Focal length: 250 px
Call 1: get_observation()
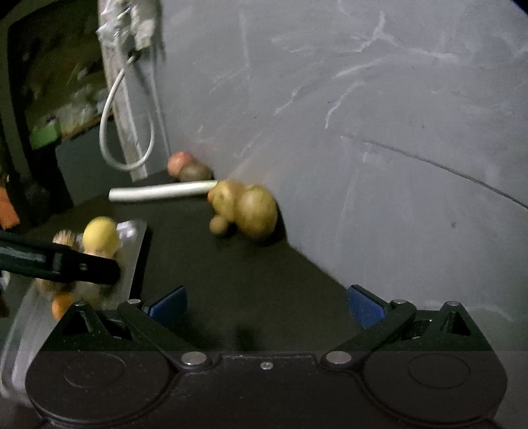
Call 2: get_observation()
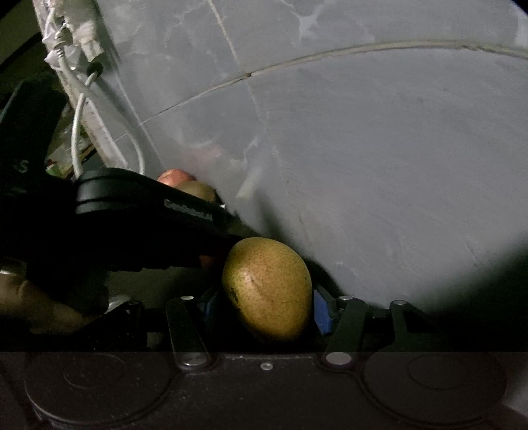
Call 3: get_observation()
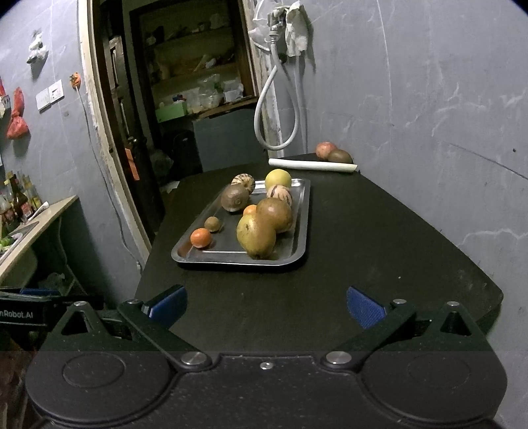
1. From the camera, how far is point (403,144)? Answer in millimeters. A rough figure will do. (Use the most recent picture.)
385
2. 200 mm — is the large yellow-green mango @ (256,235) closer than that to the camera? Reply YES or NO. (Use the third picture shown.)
NO
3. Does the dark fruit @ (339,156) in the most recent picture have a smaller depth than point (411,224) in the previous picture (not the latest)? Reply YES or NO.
NO
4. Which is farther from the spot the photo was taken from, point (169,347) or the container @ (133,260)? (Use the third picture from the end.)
container @ (133,260)
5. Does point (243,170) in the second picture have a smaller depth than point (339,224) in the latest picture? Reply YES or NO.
YES
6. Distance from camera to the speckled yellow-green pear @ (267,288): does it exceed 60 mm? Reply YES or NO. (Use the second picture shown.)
YES
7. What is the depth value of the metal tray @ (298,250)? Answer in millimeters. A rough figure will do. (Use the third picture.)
332
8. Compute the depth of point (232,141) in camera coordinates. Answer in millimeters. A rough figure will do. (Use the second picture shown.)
157
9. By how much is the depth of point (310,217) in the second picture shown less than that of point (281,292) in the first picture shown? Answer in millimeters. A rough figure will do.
104
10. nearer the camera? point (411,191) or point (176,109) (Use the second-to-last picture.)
point (411,191)
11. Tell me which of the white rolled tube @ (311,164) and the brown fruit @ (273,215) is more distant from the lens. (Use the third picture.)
white rolled tube
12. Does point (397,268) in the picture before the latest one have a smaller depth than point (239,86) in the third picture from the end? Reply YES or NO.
YES
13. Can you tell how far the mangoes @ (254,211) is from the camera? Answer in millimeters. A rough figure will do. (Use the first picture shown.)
273
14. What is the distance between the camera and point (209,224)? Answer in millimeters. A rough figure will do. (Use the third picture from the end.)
350
